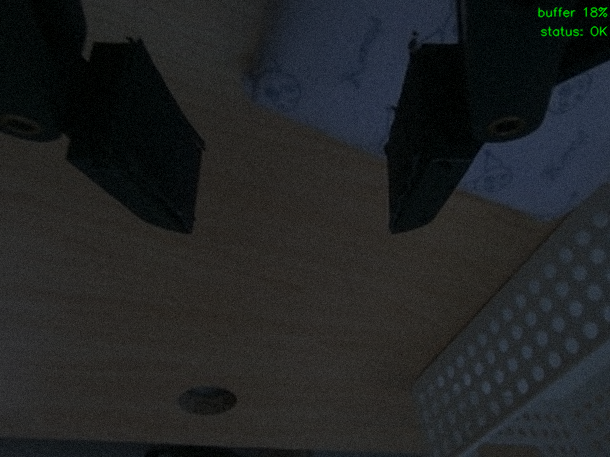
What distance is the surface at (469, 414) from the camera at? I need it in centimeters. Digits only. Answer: 29.1
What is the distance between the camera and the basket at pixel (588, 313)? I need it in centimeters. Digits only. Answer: 22.3
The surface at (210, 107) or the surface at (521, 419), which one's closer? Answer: surface at (210, 107)
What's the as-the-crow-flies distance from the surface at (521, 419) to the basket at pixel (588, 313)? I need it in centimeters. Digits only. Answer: 22.5
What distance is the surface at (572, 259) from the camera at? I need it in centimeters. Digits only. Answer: 24.2
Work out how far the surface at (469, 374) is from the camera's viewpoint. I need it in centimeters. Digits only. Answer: 30.1
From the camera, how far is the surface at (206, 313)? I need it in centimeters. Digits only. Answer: 28.6
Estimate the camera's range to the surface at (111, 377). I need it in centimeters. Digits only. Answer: 32.5
